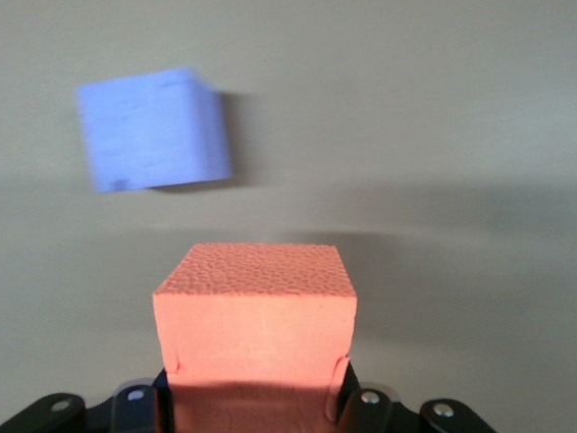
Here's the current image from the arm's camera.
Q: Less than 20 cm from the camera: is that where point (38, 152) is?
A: no
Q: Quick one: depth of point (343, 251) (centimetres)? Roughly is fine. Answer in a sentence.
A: Relative to the camera, point (343, 251) sits at a depth of 27 cm.
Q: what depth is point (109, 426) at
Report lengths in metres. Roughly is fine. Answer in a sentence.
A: The distance from the camera to point (109, 426) is 0.10 m.
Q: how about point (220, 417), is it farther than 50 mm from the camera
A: yes
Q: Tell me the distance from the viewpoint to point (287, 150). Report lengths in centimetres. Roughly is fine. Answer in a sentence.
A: From where the picture was taken, point (287, 150) is about 26 cm away.
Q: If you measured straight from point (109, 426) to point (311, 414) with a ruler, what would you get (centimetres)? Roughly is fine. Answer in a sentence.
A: Measured point to point, point (109, 426) and point (311, 414) are 6 cm apart.
